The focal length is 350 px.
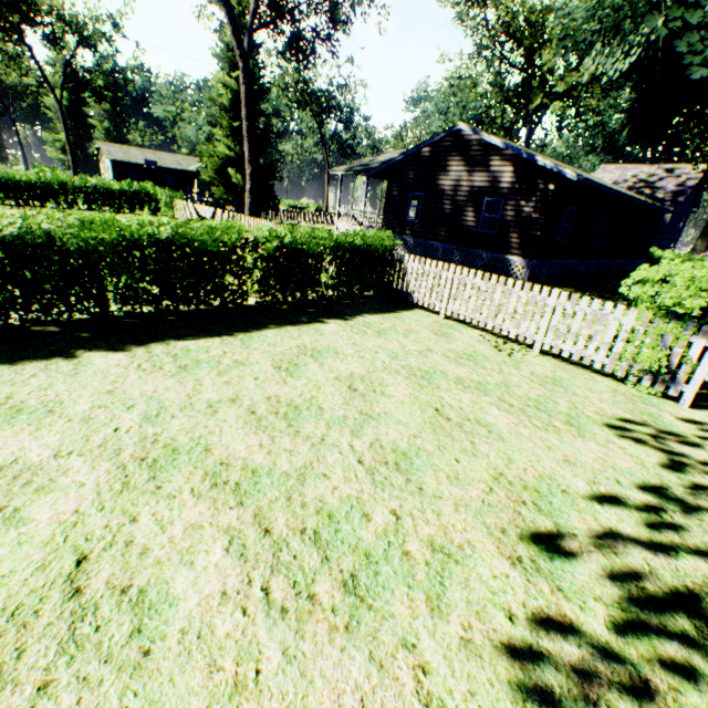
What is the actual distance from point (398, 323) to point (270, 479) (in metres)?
5.80

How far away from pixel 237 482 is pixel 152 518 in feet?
2.34

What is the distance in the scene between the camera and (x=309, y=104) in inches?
2041

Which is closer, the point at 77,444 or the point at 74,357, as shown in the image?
the point at 77,444

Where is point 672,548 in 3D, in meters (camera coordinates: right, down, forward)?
(2.86, 1.75, 3.18)

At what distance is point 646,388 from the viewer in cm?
652

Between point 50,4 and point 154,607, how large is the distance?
47.8 m

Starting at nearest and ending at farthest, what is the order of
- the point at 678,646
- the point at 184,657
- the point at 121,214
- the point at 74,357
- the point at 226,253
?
the point at 184,657
the point at 678,646
the point at 74,357
the point at 226,253
the point at 121,214

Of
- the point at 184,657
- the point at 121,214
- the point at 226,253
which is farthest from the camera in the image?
the point at 121,214

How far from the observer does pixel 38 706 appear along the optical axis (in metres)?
1.79

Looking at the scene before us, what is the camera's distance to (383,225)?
2302 centimetres

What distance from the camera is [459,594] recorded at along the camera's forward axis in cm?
257

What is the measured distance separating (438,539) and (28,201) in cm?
3159

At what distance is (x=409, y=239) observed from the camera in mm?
21625

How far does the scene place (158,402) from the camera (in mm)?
4375

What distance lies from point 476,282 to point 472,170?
40.7 ft

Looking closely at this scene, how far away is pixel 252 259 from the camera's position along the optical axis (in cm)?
805

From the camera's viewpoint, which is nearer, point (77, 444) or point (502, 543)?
point (502, 543)

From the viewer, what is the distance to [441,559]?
282cm

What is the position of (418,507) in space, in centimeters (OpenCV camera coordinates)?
(60, 142, 329)

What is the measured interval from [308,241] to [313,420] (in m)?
5.30

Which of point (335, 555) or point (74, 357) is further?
point (74, 357)

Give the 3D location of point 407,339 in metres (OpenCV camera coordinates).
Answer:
(1.15, -0.32, 7.57)
